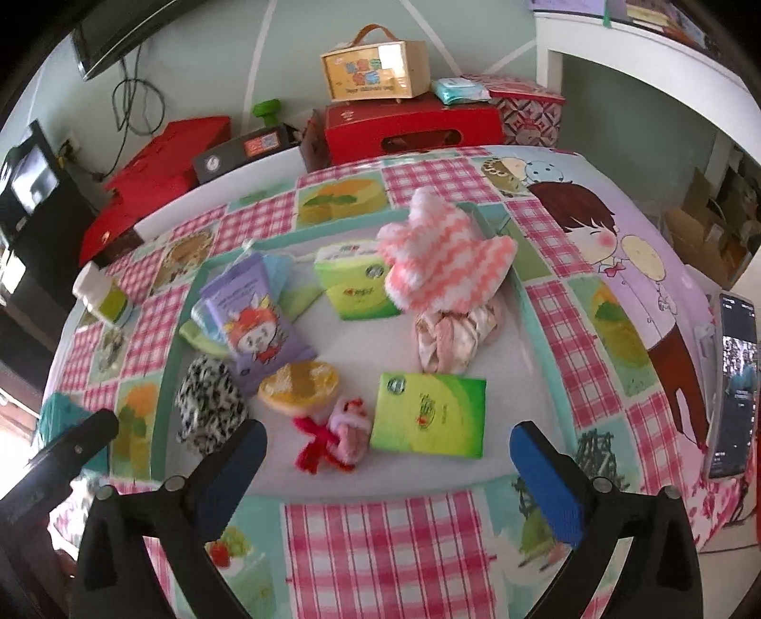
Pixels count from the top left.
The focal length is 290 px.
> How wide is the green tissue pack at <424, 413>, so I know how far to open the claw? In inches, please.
2.4 in.
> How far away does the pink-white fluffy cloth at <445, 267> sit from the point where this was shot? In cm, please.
17.9 cm.
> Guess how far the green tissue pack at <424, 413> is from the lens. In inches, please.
6.2 in.
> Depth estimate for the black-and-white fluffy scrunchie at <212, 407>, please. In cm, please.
17.4 cm.
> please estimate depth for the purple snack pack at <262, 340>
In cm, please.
19.9 cm.
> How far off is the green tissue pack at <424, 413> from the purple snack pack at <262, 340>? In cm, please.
12.4 cm.
